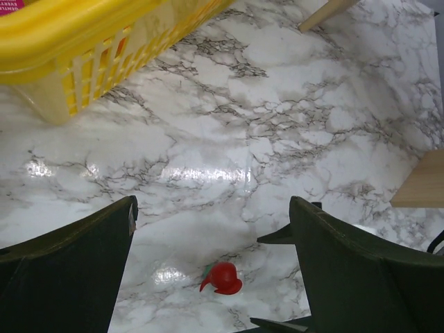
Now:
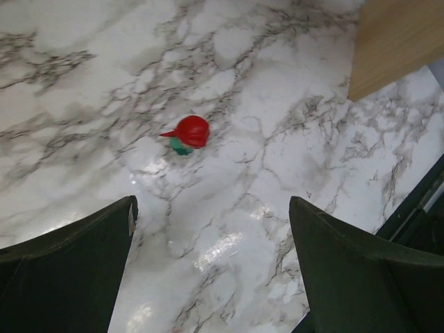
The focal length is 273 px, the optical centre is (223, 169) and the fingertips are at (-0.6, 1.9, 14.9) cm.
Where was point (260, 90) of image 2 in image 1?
[341, 158]
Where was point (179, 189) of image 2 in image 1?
[267, 181]
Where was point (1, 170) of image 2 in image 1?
[191, 103]
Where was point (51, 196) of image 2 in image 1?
[204, 135]
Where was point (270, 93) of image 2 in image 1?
[345, 163]
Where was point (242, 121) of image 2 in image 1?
[321, 168]
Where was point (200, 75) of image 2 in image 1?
[313, 125]
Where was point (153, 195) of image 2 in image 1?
[252, 174]
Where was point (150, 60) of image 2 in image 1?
[292, 98]
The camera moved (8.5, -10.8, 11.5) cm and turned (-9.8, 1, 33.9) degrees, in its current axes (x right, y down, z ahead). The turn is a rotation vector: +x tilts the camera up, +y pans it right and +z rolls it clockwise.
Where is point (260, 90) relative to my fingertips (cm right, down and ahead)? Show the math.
In image 1: (341, 158)
Lens distortion: small
With the camera's turn undone = (341, 158) rotated by (9.8, -1, -33.9) degrees = (300, 48)
Parallax in y = 48 - 90 = -42 px
Pixels from centre = 48 - 169 = -121 px
Depth = (focal length * move down - pixels from centre * move ahead) / parallax = (273 * (-10.8) - (-121) * 11.5) / (-42) = (-2948.4 - (-1391.5)) / (-42) = -1556.9 / (-42) = 37.1 cm
Right of the camera = (x - centre x) * depth / focal length = (260 - 223) * 37.1 / 273 = 5.0 cm
Down from the camera = (y - centre y) * depth / focal length = (90 - 169) * 37.1 / 273 = -10.7 cm
From the fingertips = (right, down, depth) - fingertips = (5.0, -10.7, 37.1) - (-0.6, 1.9, 14.9) = (5.6, -12.6, 22.2) cm
Between the fingers? no
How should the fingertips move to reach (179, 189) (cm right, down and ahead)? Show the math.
In image 1: (267, 181)
Lens distortion: small
With the camera's turn undone = (267, 181) rotated by (9.8, -1, -33.9) degrees = (249, 111)
Parallax in y = 111 - 189 = -78 px
Pixels from centre = 111 - 169 = -58 px
Depth = (focal length * move down - pixels from centre * move ahead) / parallax = (273 * (-10.8) - (-58) * 11.5) / (-78) = (-2948.4 - (-667)) / (-78) = -2281.4 / (-78) = 29.2 cm
Right of the camera = (x - centre x) * depth / focal length = (179 - 223) * 29.2 / 273 = -4.7 cm
Down from the camera = (y - centre y) * depth / focal length = (189 - 169) * 29.2 / 273 = 2.1 cm
From the fingertips = (right, down, depth) - fingertips = (-4.7, 2.1, 29.2) - (-0.6, 1.9, 14.9) = (-4.1, 0.2, 14.3) cm
Between the fingers? no
